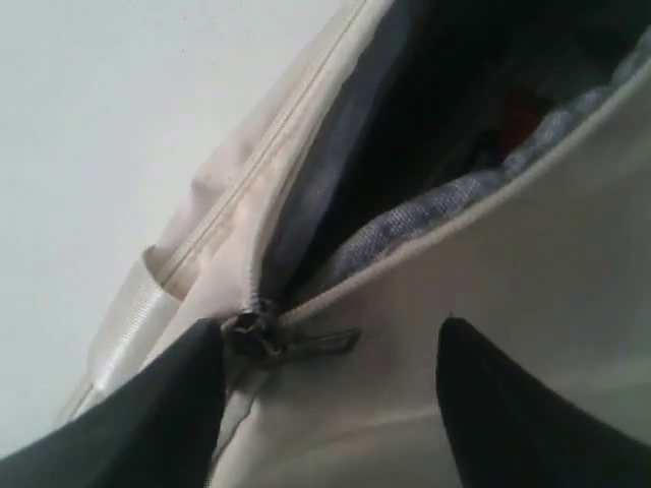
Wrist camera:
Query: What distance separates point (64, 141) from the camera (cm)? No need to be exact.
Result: About 35 centimeters.
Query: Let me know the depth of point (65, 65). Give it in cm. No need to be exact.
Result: 36 centimeters from the camera.
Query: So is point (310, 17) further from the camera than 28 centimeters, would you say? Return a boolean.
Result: true
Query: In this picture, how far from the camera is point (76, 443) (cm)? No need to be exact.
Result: Close to 7 centimeters.
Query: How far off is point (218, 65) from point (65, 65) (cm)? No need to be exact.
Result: I get 11 centimeters.
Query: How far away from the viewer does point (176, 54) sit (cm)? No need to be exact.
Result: Roughly 36 centimeters.
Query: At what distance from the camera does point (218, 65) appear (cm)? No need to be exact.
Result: It's about 35 centimeters away.
